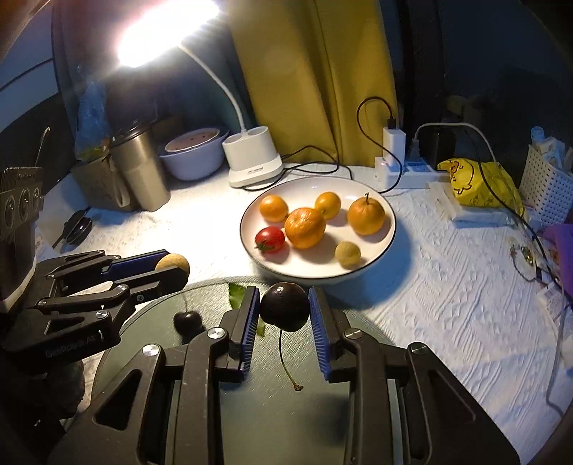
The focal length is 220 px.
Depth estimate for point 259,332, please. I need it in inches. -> 7.0
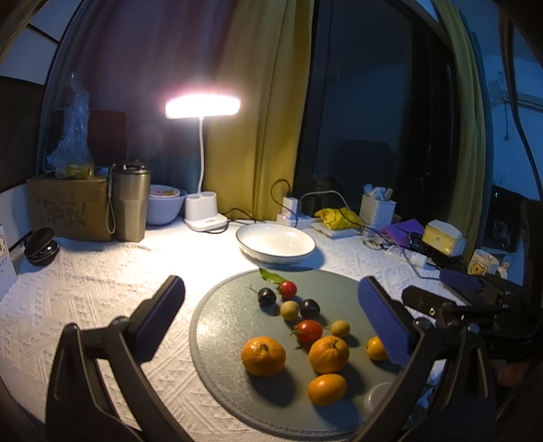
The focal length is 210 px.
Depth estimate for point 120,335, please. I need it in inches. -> 2.1
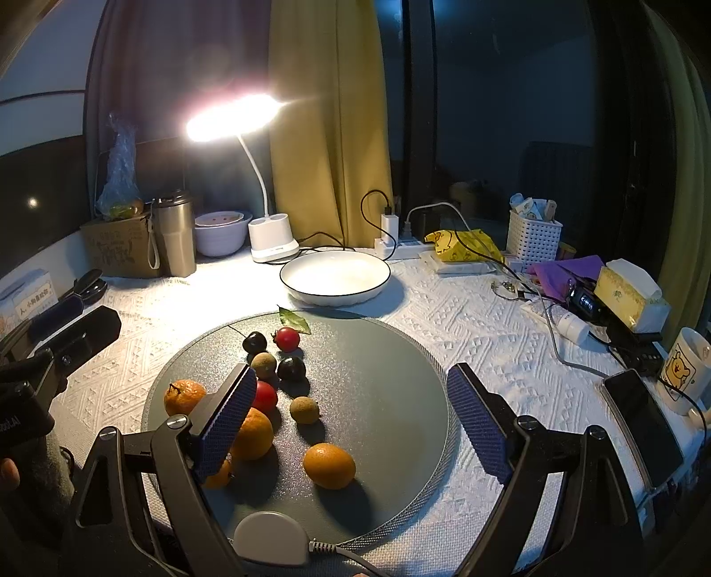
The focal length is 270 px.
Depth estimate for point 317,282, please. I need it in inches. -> 17.8
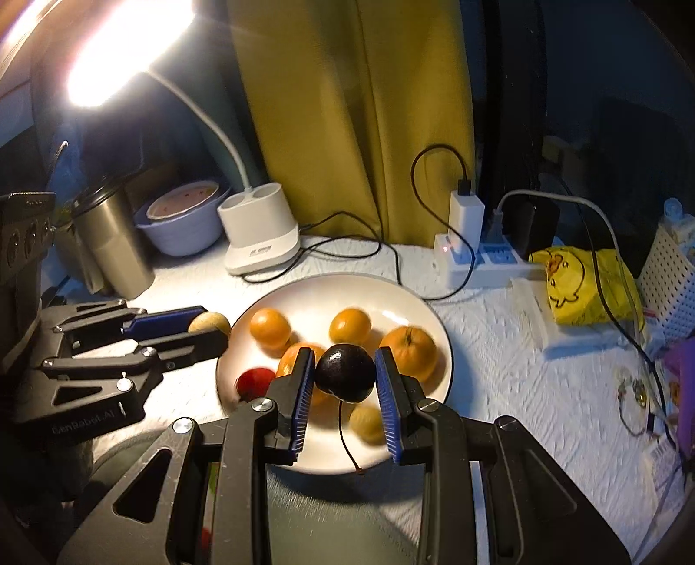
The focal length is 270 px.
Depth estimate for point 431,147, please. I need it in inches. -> 9.3
